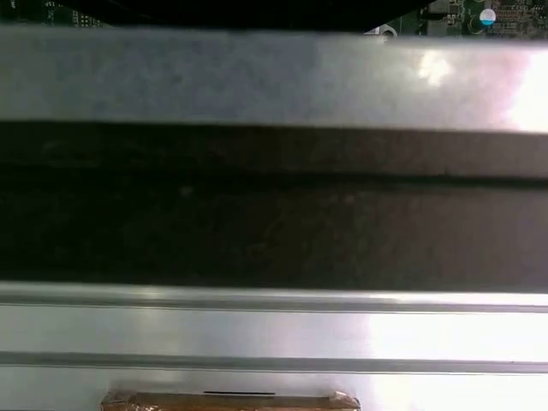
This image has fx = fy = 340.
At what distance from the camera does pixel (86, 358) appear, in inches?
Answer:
8.2 inches
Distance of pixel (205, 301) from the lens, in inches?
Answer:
8.2 inches
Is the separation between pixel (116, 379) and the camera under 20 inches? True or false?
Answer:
True
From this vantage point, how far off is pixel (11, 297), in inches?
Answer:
8.2 inches
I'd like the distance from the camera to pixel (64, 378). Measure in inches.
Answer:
8.3 inches
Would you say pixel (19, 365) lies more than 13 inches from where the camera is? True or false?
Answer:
False
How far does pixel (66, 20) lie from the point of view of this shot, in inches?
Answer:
6.5 inches
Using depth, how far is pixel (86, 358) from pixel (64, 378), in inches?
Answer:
0.8 inches
